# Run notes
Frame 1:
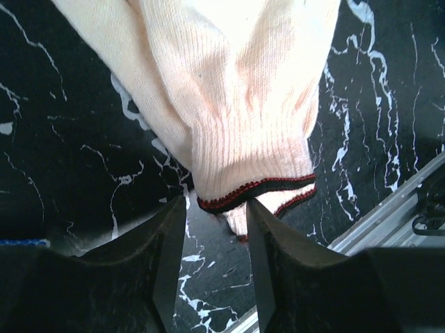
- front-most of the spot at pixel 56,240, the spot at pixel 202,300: spot at pixel 56,240
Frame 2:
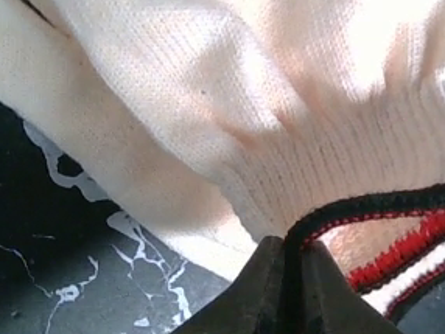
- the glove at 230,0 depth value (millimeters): 162
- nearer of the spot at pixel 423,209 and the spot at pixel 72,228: spot at pixel 423,209
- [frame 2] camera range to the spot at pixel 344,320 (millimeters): 90
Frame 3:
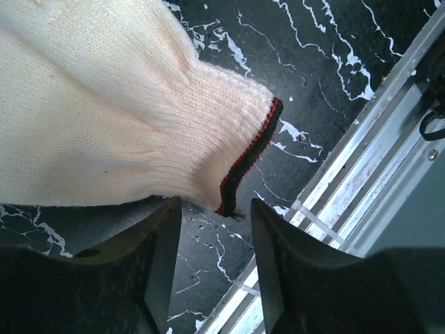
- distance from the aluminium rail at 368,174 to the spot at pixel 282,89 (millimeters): 108
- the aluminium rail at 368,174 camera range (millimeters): 218
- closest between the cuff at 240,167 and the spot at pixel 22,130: spot at pixel 22,130
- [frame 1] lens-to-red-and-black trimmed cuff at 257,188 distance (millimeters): 147
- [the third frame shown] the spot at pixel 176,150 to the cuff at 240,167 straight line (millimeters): 33
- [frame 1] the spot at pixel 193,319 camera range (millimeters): 195
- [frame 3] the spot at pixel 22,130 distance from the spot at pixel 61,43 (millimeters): 39
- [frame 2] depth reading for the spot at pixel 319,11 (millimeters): 158
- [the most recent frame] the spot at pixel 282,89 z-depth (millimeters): 171
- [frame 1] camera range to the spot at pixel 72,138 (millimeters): 132
